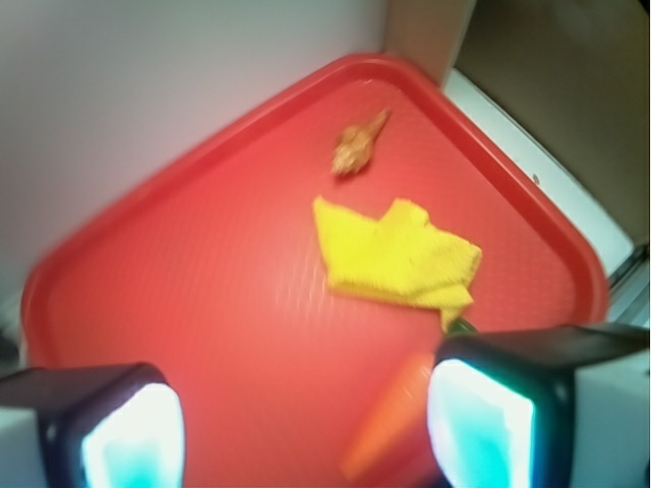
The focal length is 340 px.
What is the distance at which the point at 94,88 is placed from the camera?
216 millimetres

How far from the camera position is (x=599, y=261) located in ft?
0.745

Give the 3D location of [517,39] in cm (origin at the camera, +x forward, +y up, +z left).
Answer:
(23.7, 16.0, -15.8)

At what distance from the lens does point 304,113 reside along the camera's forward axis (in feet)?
0.996

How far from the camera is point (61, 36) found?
0.181 metres

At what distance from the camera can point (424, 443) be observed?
8.63 inches

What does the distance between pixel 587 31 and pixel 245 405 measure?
346mm

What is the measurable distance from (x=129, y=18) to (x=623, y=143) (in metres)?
0.341

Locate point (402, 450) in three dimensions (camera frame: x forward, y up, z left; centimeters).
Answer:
(22.1, -13.7, -6.3)

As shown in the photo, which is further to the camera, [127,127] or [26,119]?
[127,127]

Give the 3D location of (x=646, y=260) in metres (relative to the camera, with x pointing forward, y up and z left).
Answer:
(0.239, -0.009, -0.269)

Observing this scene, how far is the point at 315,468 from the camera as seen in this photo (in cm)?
22.7

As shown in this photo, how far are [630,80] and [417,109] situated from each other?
15.4 centimetres

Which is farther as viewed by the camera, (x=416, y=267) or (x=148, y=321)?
(x=148, y=321)

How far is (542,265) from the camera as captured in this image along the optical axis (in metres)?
0.245

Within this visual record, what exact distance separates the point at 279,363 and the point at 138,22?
0.249m

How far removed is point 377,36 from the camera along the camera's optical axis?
0.301m

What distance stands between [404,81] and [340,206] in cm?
13.0

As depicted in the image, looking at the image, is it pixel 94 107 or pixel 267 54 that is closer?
pixel 94 107

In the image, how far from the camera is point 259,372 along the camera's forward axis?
0.249m

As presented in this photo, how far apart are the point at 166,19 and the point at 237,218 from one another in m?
0.149
